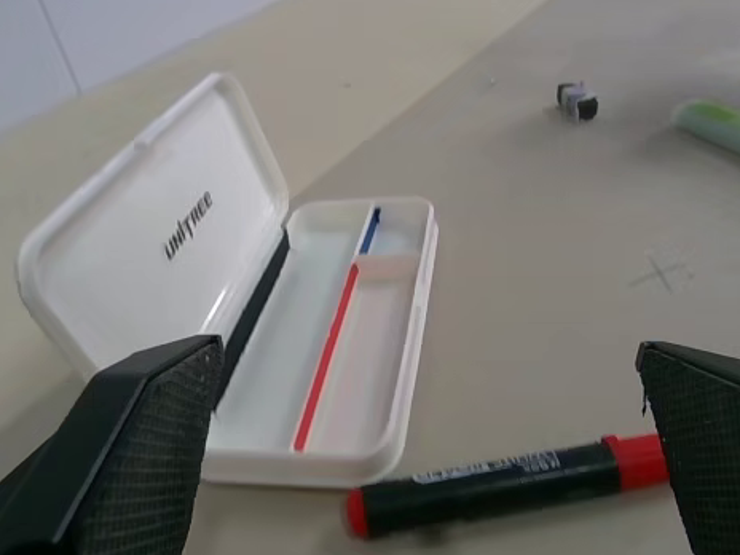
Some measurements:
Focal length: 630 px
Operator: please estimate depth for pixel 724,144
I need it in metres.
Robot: 0.373 m
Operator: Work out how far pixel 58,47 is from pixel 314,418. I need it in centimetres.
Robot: 61.1 cm
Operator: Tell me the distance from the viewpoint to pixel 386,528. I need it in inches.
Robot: 7.3 in
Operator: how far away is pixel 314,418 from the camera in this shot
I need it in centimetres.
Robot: 23.2 cm
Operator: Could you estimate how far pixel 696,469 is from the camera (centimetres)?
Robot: 8.3 cm
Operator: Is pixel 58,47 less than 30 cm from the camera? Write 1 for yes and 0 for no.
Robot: 0
